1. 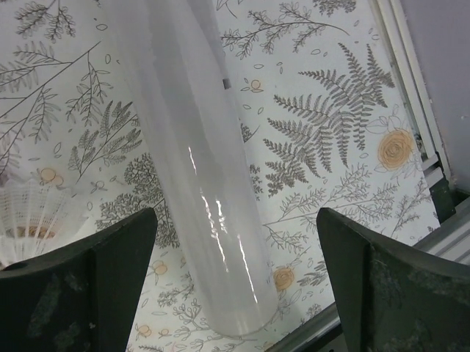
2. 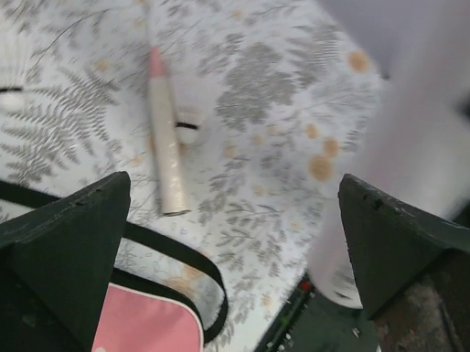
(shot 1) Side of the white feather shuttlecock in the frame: left.
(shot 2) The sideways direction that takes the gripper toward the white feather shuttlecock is left.
